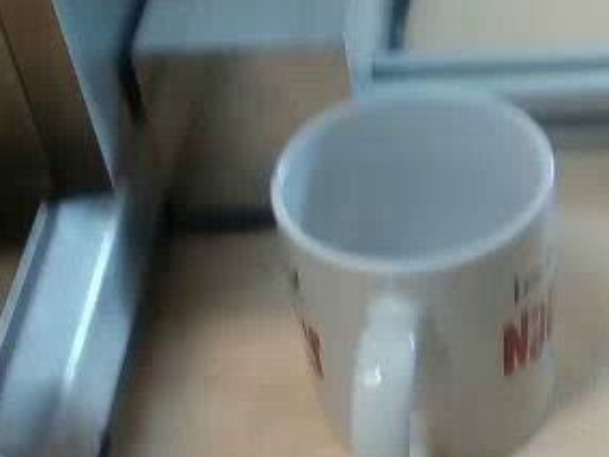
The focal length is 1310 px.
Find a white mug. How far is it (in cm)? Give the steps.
Position in the image: (412, 194)
Edges: (303, 332), (552, 276)
Size in the image = √((552 - 303)² + (332 - 276)²) = 255 px
Physical size ≈ 7.5 cm
Depth = focal length × physical size / size in the image = 1310 × 7.5 / 255 = 38.5 cm
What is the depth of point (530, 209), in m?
0.36
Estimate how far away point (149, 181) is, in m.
0.48
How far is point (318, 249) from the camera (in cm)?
36.0
